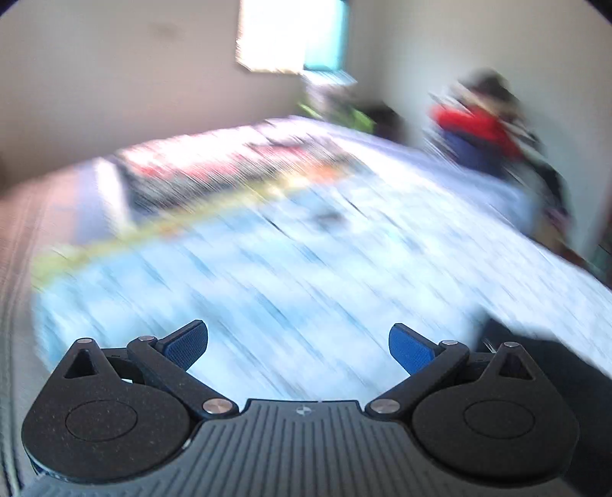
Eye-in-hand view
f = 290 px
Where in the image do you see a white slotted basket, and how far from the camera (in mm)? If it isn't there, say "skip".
skip
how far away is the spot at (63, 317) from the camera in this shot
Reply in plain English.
Looking through the camera, the spot at (63, 317) is about 322mm away.
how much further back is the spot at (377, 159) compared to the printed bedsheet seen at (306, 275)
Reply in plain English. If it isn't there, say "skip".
The front-to-back separation from the printed bedsheet seen at (306, 275) back to the spot at (377, 159) is 729mm.
